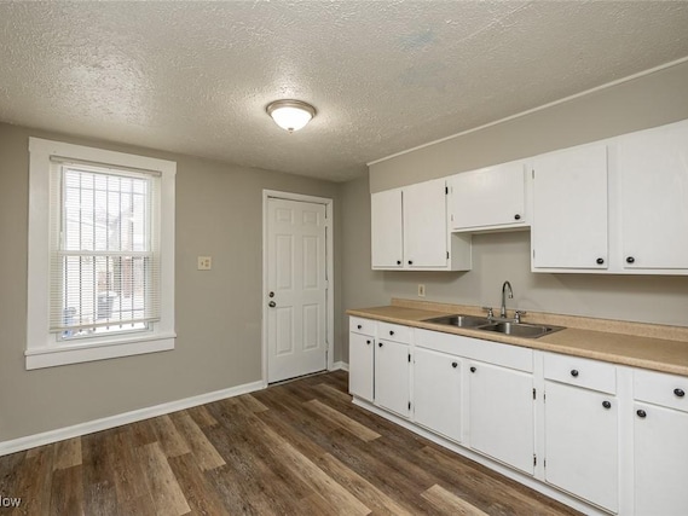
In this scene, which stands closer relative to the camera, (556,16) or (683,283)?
(556,16)

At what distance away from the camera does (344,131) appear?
2766 mm

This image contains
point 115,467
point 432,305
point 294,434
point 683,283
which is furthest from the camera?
point 432,305

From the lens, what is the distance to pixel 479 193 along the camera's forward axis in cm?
262

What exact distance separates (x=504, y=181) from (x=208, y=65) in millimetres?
2010

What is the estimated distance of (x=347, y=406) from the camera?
10.8ft

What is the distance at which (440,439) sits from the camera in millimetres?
2589

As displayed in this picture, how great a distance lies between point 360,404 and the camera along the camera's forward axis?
3283mm

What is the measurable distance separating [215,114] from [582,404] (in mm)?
2824

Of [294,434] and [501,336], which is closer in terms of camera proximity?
[501,336]

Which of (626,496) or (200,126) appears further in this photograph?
(200,126)

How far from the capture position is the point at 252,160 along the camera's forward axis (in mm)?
3507

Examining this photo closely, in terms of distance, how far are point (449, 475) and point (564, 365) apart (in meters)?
1.00

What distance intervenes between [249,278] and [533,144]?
9.28 feet

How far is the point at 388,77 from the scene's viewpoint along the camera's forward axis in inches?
77.9

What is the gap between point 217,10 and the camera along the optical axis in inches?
56.7

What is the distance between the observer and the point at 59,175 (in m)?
2.71

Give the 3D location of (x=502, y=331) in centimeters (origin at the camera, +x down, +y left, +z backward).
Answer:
(55, -119, -264)

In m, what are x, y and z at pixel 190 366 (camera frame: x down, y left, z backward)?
(1.04, 1.47, -3.32)

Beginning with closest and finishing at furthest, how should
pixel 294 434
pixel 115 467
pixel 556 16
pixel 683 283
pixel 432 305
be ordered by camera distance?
pixel 556 16, pixel 683 283, pixel 115 467, pixel 294 434, pixel 432 305

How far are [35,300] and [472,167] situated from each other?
3473 millimetres

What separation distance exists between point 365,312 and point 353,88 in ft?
6.27

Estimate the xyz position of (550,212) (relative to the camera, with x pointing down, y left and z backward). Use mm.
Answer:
(-292, -1312, -2231)
